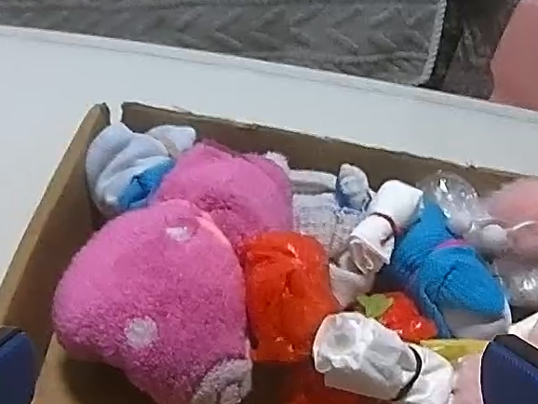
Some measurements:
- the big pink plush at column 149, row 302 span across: 76 mm
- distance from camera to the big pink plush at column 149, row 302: 252 mm
